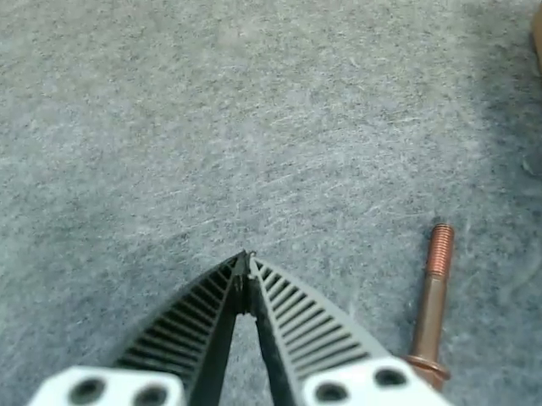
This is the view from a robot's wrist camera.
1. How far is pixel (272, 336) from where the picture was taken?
9.4 cm
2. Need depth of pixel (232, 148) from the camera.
22.3 cm
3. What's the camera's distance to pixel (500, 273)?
16.9 cm
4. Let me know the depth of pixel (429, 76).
23.0 cm
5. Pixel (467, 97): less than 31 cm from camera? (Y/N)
Y
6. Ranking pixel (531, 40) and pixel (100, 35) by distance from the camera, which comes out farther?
pixel (100, 35)
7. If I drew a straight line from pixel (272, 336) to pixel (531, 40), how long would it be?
25.1 cm
